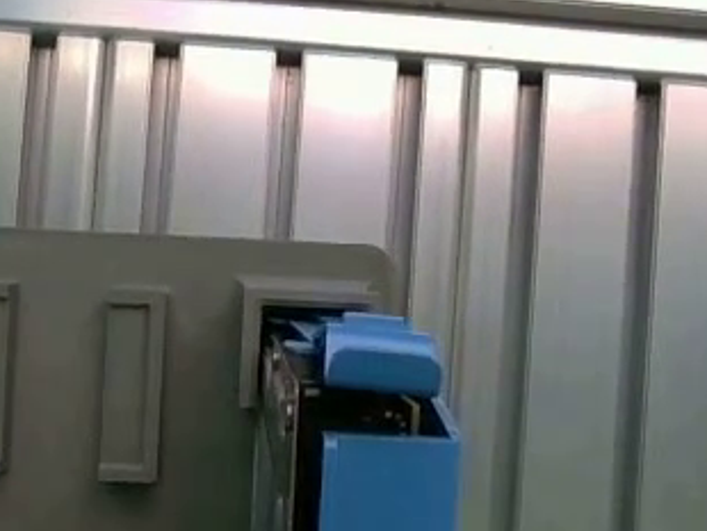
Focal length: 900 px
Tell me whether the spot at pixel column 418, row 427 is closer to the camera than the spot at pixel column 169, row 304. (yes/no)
yes

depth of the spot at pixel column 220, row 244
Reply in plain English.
Around 28.1cm.

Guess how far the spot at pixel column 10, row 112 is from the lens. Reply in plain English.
Its depth is about 28.0cm.

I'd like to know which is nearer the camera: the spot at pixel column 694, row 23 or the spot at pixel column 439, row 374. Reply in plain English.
Looks like the spot at pixel column 439, row 374.

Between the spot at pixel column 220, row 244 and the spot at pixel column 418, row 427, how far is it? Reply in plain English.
It comes to 15.1cm.

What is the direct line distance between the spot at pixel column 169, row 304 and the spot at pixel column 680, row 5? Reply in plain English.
19.3cm or so.

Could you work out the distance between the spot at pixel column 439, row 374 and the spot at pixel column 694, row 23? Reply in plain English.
The distance is about 22.3cm.

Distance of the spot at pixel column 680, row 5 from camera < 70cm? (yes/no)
yes

